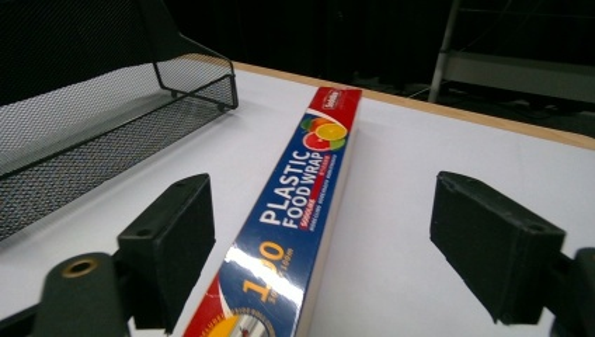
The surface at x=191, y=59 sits 16.8 inches from the camera.
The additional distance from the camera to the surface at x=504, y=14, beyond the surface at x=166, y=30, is 40.8 inches.
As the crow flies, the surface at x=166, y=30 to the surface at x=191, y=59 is 2.0 inches.
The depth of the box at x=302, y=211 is 8.0 inches.
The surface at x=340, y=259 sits 9.5 inches from the camera.
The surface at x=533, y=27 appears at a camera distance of 57.1 inches.
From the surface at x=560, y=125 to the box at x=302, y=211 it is 82.6 inches.
